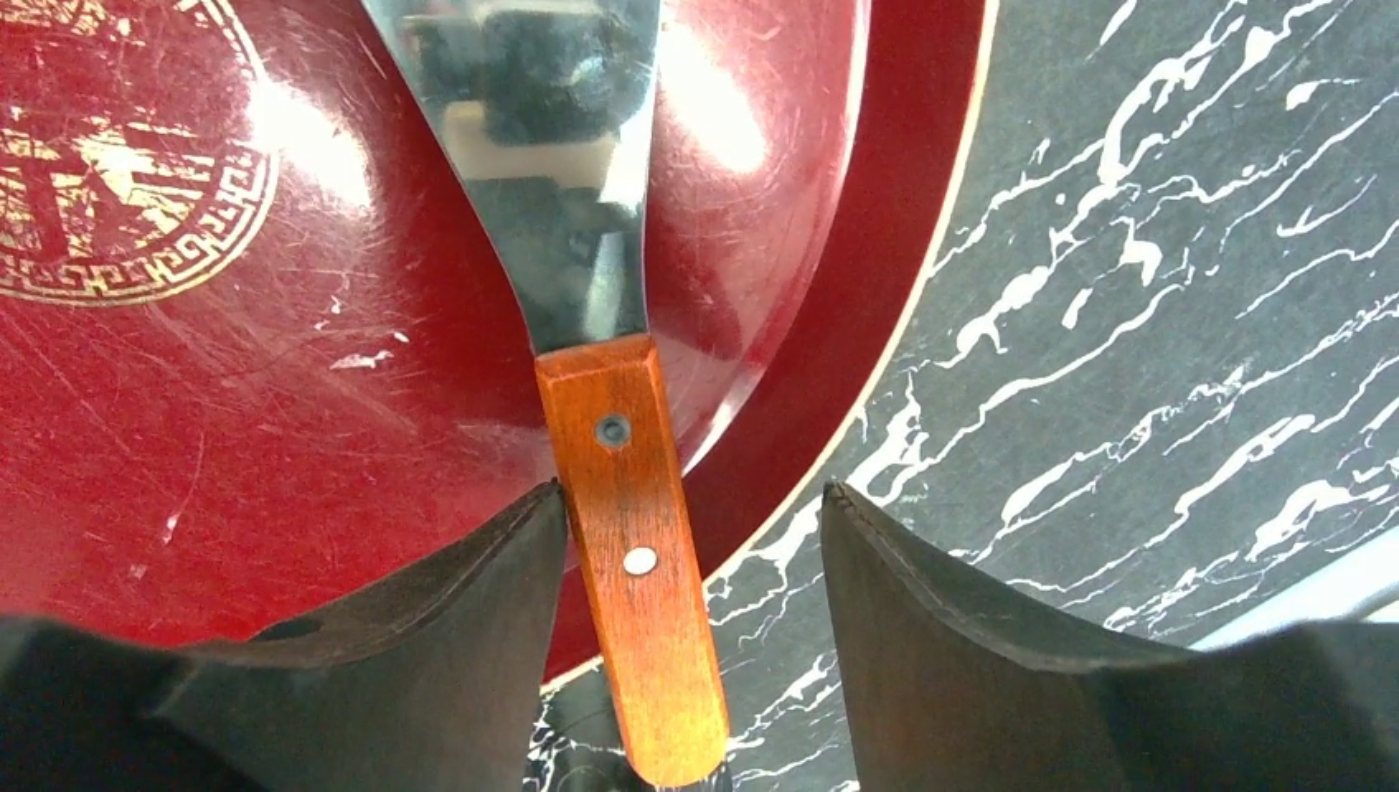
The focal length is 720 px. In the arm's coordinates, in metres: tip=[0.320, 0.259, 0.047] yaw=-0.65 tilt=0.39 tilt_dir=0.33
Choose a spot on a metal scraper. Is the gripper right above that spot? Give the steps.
Metal scraper: pixel (635, 561)
Where the gripper would land: (663, 487)
Offset right in the image ≈ -0.007 m
Offset up in the image ≈ -0.012 m
Image right, in the arm's axes = (cos(yaw), sin(yaw)) = (cos(-0.65), sin(-0.65)) = (0.796, -0.605)
Image up, in the arm's axes = (-sin(yaw), cos(yaw)) = (0.605, 0.796)
Move = offset right · image right + offset up · image up = -0.007 · (0.796, -0.605) + (-0.012) · (0.605, 0.796) = (-0.013, -0.005) m
Target = tip + move = (0.320, 0.259) + (-0.013, -0.005) = (0.307, 0.254) m
Length of the move = √((-0.013)² + (-0.005)²) = 0.014 m
Lined up (within 0.02 m)? 0.014 < 0.02, so yes
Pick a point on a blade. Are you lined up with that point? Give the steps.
Blade: pixel (528, 149)
Where the gripper would land: (663, 487)
Offset right in the image ≈ -0.019 m
Offset up in the image ≈ 0.067 m
Image right, in the arm's axes = (cos(yaw), sin(yaw)) = (cos(-0.65), sin(-0.65)) = (0.796, -0.605)
Image up, in the arm's axes = (-sin(yaw), cos(yaw)) = (0.605, 0.796)
Move = offset right · image right + offset up · image up = -0.019 · (0.796, -0.605) + 0.067 · (0.605, 0.796) = (0.025, 0.065) m
Target = tip + move = (0.320, 0.259) + (0.025, 0.065) = (0.345, 0.324) m
Length of the move = √(0.025² + 0.065²) = 0.070 m
Lined up (within 0.02 m)? 0.070 ≥ 0.02, so no
